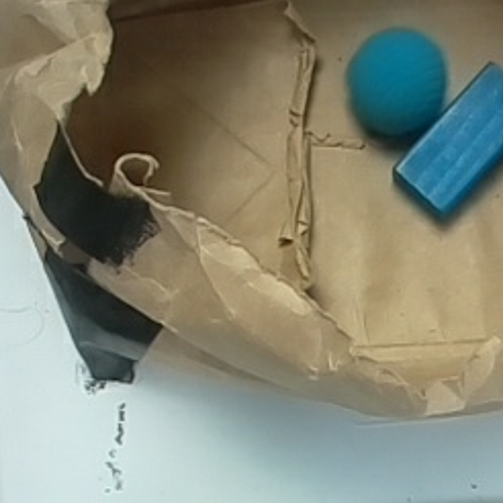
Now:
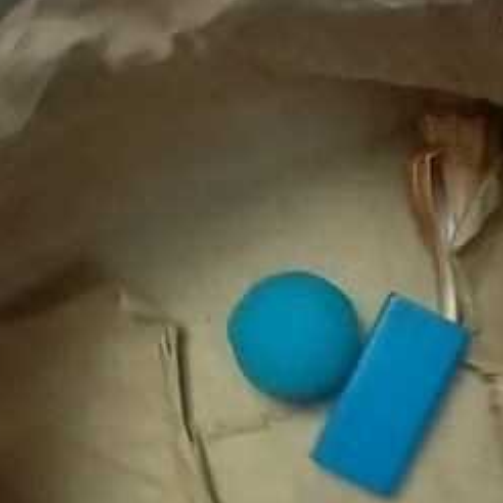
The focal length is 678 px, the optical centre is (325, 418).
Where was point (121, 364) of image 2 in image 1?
[265, 67]
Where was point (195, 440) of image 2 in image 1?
[306, 138]
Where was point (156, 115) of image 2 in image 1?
out of view
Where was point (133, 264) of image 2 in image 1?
[295, 0]
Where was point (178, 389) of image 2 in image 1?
[304, 96]
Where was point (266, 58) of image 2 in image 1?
out of view
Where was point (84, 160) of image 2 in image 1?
out of view
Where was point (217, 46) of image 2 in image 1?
out of view
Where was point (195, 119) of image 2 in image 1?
out of view
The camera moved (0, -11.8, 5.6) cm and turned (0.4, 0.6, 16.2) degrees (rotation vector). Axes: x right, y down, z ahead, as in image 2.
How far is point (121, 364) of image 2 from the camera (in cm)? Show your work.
Match in image 1: (265, 67)
Lens distortion: too large to triangulate
Depth by eye: about 23.2 cm
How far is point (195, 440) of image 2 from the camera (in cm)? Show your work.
Match in image 1: (306, 138)
Lens distortion: small
Without the rotation = (306, 138) rotated by (-0.4, -0.6, -16.2) degrees = (222, 161)
Disparity in y = 161 - 440 = -279 px
Pixels from centre = 161 - 418 = -257 px
Depth = (focal length * move down - pixels from centre * move ahead) / disparity = (678 * (-11.8) - (-257) * 5.6) / (-279) = (-8000.4 - (-1439.2)) / (-279) = -6561.2 / (-279) = 23.5 cm
